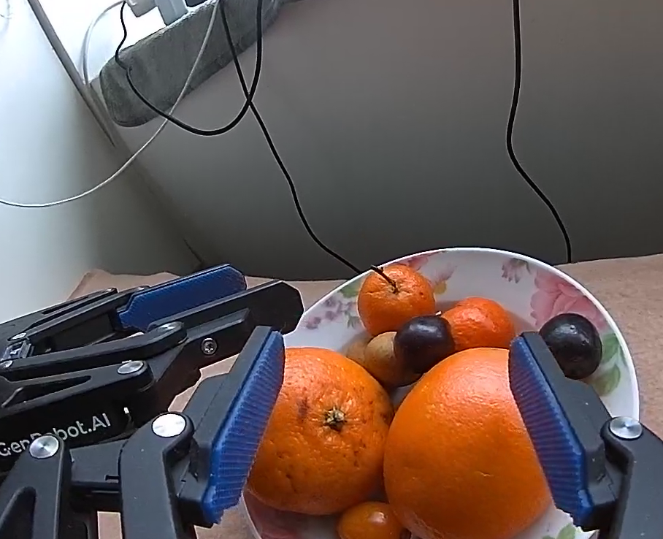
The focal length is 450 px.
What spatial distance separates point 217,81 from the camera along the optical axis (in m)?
0.393

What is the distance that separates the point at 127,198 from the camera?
0.568 m

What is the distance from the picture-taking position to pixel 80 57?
472 millimetres

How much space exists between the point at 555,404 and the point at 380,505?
0.104 m

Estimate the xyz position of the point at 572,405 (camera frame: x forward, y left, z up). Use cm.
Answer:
(7.7, -4.7, -2.8)

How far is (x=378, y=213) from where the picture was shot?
43.6cm

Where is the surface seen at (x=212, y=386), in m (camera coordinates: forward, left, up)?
(0.097, 0.027, -0.026)

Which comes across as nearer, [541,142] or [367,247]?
[541,142]

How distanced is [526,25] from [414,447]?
27.6 cm

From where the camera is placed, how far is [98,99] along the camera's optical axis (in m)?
0.493

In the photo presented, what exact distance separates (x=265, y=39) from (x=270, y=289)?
0.273 metres

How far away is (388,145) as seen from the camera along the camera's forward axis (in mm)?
374

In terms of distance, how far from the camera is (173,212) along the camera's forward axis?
59.9cm

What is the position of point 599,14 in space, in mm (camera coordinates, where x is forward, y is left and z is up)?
(226, -176, 170)

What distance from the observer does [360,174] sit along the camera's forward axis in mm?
408

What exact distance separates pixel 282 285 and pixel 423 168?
25.9 cm

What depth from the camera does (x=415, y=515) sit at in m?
0.130

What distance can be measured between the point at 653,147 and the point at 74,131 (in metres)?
0.630

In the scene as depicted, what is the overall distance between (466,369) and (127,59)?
0.469 m

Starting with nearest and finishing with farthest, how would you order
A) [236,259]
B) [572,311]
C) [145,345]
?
[145,345] < [572,311] < [236,259]

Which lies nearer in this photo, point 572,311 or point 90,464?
point 90,464

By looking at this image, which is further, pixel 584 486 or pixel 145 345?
pixel 145 345

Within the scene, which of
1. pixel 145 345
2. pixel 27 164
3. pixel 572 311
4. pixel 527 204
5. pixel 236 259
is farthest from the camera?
pixel 236 259
